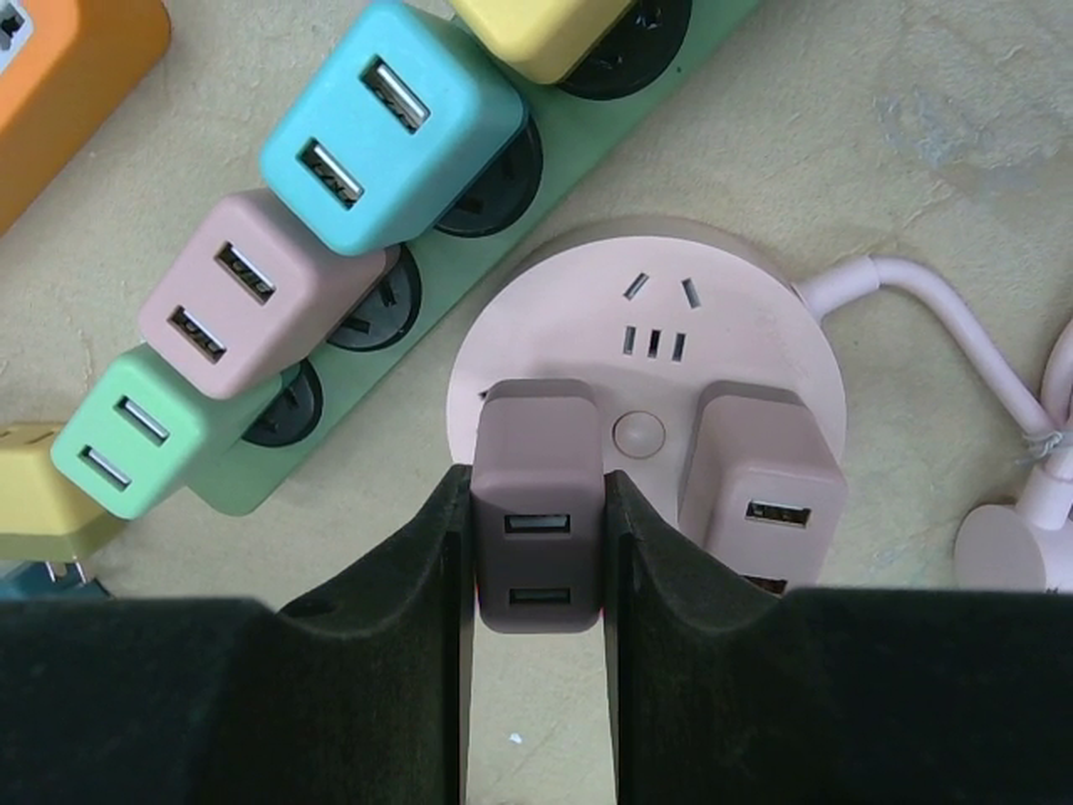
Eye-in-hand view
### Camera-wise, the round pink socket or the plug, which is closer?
the plug

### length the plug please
approx. 5.4 centimeters

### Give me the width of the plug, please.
approx. 2.4 centimeters

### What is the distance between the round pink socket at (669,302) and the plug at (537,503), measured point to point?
approx. 6.8 centimeters

